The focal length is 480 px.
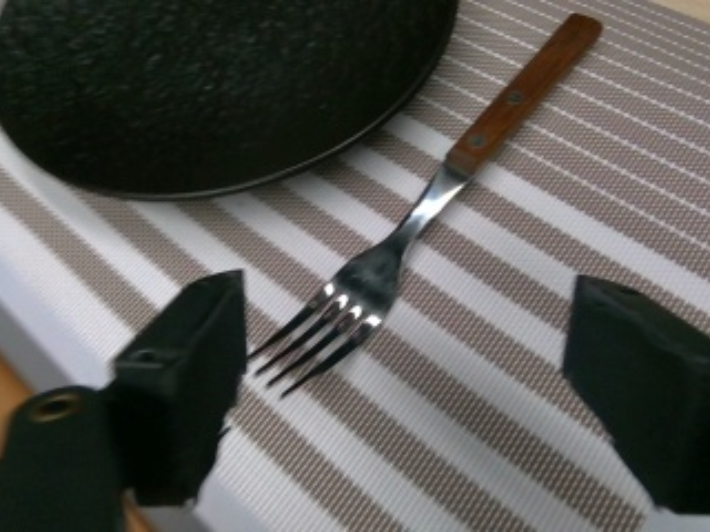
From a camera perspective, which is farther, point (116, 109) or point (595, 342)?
point (116, 109)

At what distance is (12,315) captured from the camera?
0.606 ft

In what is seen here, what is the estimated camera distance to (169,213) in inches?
7.72

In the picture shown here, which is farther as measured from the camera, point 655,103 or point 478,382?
point 655,103

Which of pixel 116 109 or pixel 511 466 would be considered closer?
pixel 511 466

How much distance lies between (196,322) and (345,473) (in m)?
0.095

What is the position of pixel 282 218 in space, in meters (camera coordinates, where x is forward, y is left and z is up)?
(0.190, 0.028, 0.019)

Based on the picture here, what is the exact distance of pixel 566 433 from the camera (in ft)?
0.490

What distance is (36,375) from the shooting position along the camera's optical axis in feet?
0.571

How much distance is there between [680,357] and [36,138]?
8.76 inches

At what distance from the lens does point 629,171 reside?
184 millimetres

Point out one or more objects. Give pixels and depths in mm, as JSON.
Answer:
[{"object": "fork", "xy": [411, 229], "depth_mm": 180}]

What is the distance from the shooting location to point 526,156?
191 millimetres

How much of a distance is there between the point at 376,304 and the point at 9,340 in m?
0.138

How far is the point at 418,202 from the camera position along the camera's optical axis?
18.3 cm

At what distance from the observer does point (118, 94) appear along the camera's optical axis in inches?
8.42

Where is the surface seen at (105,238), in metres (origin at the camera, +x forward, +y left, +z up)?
(0.195, 0.101, 0.011)

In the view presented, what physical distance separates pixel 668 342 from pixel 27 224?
22.7 centimetres
